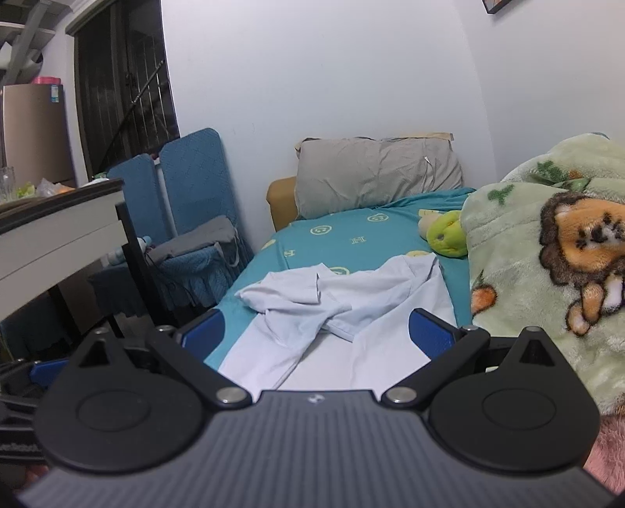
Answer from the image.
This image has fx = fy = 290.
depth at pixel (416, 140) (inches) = 43
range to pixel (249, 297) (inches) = 20
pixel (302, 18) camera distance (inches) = 43
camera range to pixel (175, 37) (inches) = 45
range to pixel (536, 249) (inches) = 10
